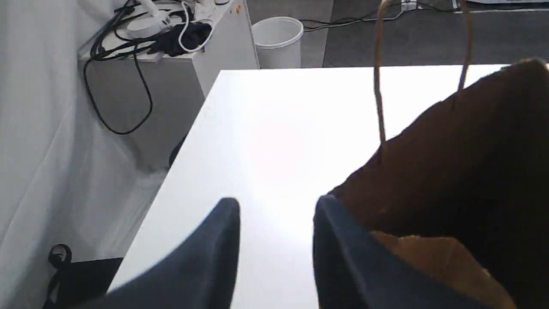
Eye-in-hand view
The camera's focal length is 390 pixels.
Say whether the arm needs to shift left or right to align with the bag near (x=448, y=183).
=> Right.
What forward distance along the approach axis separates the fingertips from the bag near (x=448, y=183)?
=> 17.6 cm.
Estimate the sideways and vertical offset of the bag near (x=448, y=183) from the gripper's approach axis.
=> Right by 14.4 cm and down by 7.7 cm.
